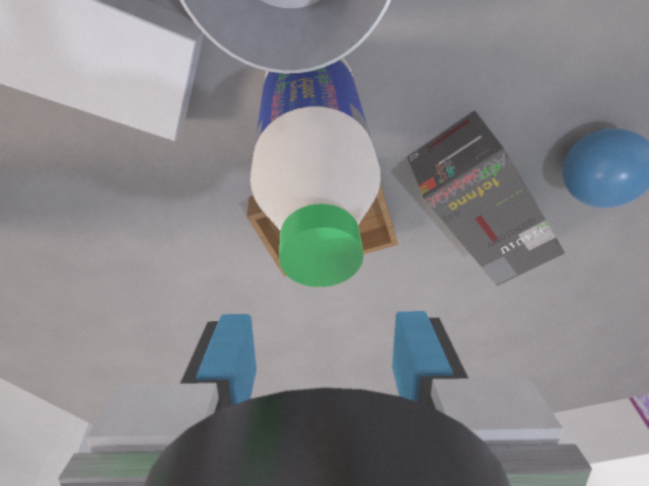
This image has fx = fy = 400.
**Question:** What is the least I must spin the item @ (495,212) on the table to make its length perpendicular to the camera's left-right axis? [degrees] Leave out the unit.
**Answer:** 36

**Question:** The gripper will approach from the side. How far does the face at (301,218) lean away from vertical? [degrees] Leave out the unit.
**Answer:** 0

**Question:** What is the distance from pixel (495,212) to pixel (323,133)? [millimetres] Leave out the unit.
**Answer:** 160

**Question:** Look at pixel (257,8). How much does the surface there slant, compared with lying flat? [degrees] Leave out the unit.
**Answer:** 83

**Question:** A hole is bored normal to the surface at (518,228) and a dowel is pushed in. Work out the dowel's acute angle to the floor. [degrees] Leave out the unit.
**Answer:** 90

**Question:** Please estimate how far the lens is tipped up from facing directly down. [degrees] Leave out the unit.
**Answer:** 43

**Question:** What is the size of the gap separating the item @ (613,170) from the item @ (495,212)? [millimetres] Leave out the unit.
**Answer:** 24

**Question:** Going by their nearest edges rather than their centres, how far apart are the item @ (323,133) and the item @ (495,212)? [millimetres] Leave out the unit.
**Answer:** 59

